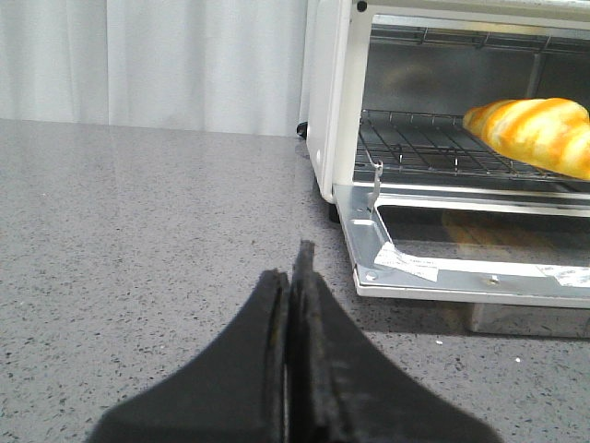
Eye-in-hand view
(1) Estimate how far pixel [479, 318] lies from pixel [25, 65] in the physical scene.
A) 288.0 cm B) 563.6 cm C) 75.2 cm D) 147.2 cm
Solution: C)
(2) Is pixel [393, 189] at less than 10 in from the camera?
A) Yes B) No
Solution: B)
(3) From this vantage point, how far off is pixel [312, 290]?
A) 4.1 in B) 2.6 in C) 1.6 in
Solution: A)
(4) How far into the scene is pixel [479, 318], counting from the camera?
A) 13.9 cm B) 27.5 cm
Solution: B)
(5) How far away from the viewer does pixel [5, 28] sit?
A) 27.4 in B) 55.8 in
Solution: A)
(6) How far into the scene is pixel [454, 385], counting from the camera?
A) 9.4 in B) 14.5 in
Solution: A)
